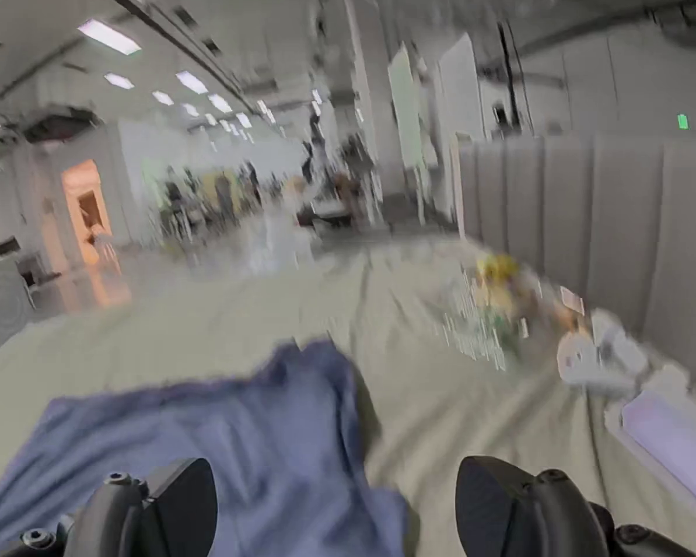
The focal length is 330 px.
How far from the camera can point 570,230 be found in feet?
1.970

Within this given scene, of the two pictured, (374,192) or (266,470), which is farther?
(374,192)

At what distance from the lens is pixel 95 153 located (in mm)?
5650

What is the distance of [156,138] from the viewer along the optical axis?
6217mm

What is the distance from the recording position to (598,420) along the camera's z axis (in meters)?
0.319

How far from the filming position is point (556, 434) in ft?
1.043

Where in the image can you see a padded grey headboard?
(656, 264)

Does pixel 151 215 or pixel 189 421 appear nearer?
pixel 189 421

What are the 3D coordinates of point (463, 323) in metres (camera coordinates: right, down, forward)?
(0.209, 0.079, 0.571)

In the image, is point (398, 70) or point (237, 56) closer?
point (398, 70)

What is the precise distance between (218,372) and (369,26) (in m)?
6.575

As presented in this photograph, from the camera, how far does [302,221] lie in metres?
4.134

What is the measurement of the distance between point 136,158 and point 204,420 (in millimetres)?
7819

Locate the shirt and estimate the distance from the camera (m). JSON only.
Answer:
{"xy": [272, 506], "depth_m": 0.284}

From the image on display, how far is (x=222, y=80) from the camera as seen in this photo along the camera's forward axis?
6468mm

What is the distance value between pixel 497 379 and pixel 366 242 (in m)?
3.034

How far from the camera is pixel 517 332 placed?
0.533m

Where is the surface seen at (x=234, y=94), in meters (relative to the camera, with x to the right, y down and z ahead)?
(-2.529, -4.275, 6.620)

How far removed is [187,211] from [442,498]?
6425mm
